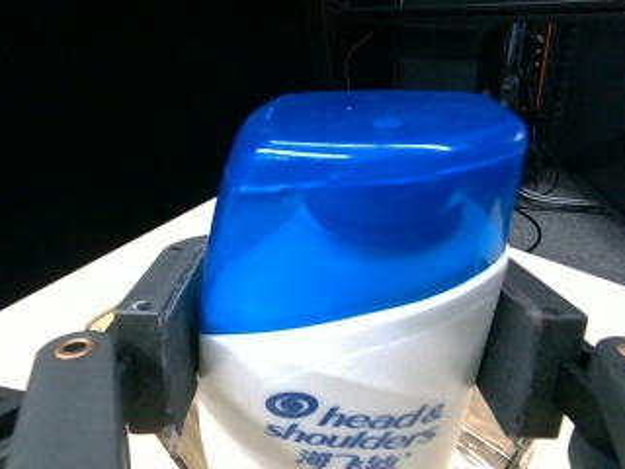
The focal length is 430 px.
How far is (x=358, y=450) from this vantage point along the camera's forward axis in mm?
78

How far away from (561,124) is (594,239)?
0.453m

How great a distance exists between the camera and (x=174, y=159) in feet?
3.566

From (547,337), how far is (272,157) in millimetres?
52

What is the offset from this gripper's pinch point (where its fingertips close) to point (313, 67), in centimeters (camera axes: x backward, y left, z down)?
(-118.9, 0.0, -51.9)

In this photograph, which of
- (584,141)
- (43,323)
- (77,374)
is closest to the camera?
(77,374)

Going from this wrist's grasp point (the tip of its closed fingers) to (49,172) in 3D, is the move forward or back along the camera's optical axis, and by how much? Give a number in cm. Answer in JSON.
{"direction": "forward", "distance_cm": 77.2}

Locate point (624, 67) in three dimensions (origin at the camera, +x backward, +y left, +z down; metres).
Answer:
(-1.251, -0.880, -0.474)

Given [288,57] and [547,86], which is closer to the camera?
[288,57]

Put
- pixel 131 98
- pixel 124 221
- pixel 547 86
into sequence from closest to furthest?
pixel 131 98 → pixel 124 221 → pixel 547 86

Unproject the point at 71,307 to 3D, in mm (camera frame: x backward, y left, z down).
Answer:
(-443, 261, 79)

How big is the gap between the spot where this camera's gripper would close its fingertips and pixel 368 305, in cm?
4.6

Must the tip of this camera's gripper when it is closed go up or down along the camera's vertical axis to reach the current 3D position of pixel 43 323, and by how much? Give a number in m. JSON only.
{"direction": "down", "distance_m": 0.087}

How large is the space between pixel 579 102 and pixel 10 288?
5.826 ft

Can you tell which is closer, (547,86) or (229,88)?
(229,88)

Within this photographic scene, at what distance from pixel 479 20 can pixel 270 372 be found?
4.014ft

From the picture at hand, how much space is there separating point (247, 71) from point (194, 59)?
0.165 meters

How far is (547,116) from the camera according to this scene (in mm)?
1656

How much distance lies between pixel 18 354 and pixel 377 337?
0.450m

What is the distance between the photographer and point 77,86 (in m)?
0.872

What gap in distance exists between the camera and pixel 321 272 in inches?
2.57

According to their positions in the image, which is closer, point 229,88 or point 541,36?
point 229,88

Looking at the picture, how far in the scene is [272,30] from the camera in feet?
3.830

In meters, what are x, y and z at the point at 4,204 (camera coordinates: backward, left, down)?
(-0.843, 0.642, -0.063)

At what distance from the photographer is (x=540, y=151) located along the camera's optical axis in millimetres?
1716

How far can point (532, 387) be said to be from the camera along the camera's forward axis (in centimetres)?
7.3

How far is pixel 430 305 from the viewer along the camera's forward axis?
0.068 m
